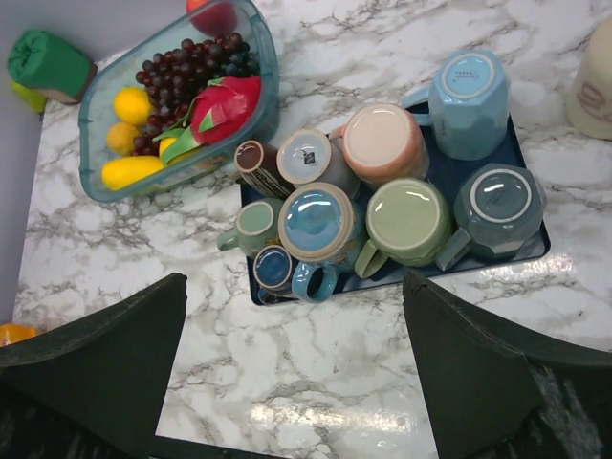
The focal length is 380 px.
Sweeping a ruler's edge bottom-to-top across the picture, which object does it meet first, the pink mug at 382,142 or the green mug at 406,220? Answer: the green mug
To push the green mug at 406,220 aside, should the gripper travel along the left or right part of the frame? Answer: right
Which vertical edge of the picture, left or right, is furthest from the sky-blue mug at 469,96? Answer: left
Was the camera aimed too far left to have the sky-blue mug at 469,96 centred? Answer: yes
